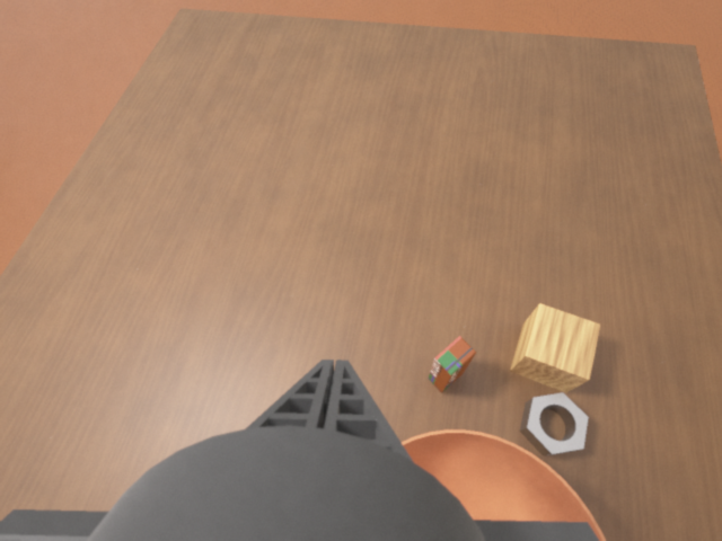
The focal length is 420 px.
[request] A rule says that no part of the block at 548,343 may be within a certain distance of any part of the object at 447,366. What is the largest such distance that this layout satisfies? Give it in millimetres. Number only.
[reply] 37
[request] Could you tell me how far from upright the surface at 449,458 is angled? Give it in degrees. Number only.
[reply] 30
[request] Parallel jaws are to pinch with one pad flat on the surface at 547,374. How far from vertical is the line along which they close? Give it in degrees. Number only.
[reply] 90
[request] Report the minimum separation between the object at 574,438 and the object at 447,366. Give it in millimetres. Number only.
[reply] 51
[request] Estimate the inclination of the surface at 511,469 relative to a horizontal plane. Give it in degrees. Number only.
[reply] 66
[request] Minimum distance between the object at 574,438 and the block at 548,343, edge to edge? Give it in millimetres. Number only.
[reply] 8
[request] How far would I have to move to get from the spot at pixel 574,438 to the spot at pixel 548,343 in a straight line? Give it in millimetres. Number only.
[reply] 68
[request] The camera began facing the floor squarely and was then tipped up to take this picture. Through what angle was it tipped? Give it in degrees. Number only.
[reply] 28
